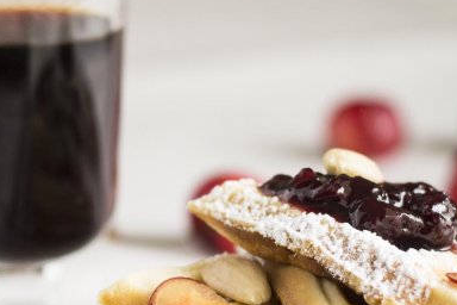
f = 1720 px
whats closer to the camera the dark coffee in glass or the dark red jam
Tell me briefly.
Closer: the dark red jam
